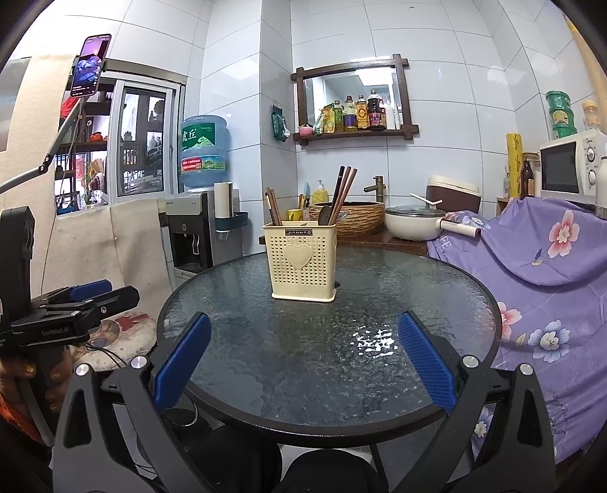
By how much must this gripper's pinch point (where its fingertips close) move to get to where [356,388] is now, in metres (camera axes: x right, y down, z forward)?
(0.062, 0.135, 0.105)

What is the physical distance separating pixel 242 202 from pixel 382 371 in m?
1.151

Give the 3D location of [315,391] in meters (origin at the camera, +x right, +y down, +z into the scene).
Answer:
(0.014, 0.173, 0.235)

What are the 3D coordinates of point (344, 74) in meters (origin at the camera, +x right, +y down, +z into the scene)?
(0.263, -1.099, 1.203)

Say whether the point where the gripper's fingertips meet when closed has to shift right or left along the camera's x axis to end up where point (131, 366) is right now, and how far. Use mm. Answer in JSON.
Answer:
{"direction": "left", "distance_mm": 68}

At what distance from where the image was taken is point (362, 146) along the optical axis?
1.292 metres

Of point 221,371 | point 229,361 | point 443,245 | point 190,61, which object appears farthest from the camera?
point 190,61

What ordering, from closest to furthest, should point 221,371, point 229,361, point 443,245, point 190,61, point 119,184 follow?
1. point 221,371
2. point 229,361
3. point 443,245
4. point 119,184
5. point 190,61

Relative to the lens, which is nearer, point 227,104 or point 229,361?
point 229,361

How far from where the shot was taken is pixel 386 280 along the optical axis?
0.551 meters

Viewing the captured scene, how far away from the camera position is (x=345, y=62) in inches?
46.10

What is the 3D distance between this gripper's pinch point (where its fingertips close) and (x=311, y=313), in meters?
0.312

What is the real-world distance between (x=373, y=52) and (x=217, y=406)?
5.780ft

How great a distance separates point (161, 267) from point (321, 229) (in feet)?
3.642

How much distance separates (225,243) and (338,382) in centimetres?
104.5

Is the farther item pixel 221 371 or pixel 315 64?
pixel 315 64

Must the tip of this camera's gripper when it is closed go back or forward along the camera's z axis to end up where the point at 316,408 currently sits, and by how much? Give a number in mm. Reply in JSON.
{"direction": "forward", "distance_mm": 80}

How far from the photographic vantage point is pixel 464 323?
32.7cm

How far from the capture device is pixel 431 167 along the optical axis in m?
1.149

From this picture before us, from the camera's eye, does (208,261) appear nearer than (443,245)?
No

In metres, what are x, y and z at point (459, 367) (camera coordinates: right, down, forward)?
(0.059, 0.046, 0.065)

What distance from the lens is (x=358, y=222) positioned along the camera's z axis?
1.010 m

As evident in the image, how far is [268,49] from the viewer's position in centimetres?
104.8

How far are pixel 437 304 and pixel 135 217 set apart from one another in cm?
130.0

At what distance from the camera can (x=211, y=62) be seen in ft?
3.695

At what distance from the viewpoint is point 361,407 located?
205 millimetres

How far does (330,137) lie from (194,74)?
1037 mm
